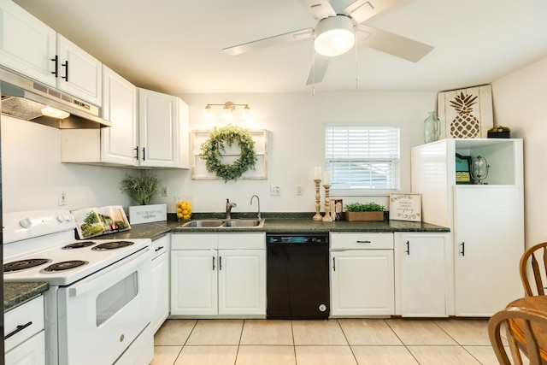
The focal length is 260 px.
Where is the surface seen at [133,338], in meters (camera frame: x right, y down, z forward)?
(-0.89, 1.00, 1.67)

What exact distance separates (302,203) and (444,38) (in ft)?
6.49

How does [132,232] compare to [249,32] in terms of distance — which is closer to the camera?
[249,32]

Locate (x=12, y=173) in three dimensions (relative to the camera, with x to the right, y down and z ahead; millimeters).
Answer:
(-1676, -55, 1680)

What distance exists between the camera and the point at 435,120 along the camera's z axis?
112 inches

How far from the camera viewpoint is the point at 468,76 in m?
2.66

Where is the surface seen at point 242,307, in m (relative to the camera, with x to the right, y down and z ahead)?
(-0.29, 1.17, 2.46)

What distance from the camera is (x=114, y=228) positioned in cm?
229

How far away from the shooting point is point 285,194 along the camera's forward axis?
122 inches

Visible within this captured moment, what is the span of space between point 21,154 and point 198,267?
1561 mm

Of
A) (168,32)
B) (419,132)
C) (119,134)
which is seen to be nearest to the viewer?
(168,32)

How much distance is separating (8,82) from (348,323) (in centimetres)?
289

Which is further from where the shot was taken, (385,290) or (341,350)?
(385,290)

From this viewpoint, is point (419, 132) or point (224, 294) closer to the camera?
point (224, 294)

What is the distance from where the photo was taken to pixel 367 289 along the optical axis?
2.47m

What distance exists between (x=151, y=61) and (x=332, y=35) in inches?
68.8

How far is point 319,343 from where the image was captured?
2.16m

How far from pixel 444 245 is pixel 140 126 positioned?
311 centimetres

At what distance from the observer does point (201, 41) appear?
6.59ft

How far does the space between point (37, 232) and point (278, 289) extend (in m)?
1.87

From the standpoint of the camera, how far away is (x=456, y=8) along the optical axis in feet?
5.40

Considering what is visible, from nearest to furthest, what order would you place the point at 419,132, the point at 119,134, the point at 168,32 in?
the point at 168,32
the point at 119,134
the point at 419,132

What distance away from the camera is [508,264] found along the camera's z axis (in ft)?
7.95
